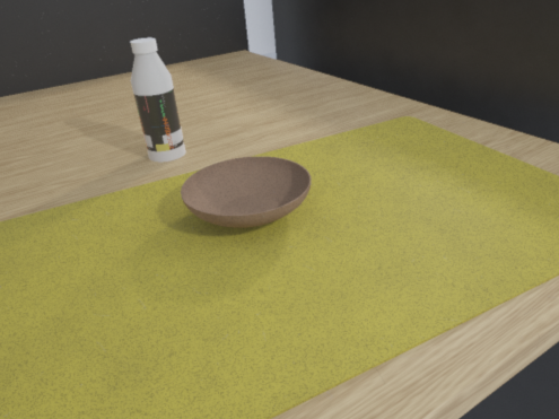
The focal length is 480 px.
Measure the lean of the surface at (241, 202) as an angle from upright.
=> 89°.
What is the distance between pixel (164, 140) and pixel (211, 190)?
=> 151 mm.
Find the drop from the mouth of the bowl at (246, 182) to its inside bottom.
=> 32 mm.
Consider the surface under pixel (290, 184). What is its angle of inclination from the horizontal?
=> 38°.
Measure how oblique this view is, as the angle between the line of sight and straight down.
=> 60°.
